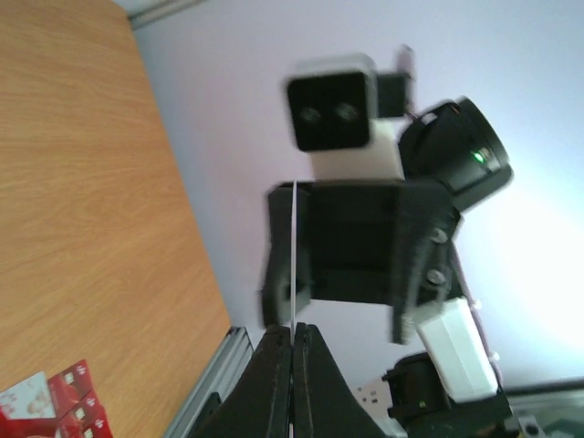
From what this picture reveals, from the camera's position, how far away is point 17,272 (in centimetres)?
37.1

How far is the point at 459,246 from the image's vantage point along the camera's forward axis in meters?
0.74

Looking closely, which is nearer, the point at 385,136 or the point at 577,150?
the point at 385,136

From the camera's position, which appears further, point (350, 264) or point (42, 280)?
point (42, 280)

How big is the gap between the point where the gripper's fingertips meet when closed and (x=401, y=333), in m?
0.04

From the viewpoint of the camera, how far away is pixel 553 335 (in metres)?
0.75

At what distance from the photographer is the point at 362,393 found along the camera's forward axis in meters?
0.49

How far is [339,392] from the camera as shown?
6.0cm

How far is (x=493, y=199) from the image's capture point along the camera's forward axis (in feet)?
2.30

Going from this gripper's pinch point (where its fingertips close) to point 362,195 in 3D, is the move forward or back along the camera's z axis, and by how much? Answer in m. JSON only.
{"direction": "forward", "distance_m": 0.092}

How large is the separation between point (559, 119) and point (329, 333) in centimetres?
62.9

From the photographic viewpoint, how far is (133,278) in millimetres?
539

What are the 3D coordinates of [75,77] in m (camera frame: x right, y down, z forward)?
(-0.317, -0.206, 0.524)

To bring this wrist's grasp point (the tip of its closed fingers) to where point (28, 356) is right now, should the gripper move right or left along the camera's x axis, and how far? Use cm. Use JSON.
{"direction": "left", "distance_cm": 26.7}

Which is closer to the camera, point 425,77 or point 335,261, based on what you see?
point 335,261

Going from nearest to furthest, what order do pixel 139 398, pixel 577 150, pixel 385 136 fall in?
pixel 385 136 < pixel 139 398 < pixel 577 150

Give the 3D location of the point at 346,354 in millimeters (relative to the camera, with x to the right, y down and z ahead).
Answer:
(134, 323, 833)

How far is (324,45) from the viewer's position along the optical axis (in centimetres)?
68.8

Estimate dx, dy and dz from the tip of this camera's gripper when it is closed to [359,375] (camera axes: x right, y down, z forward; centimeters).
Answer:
(16.5, 34.3, 74.5)

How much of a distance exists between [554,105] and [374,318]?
0.55 meters

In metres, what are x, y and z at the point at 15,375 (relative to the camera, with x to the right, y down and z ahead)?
(-0.266, 0.155, 0.345)

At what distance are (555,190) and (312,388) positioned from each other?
2.635 ft

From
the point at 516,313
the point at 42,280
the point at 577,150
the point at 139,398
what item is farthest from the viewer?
the point at 516,313

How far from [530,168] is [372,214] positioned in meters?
0.65

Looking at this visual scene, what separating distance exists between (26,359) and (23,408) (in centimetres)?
4.4

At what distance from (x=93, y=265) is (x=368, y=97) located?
440 mm

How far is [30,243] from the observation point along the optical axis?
0.39 meters
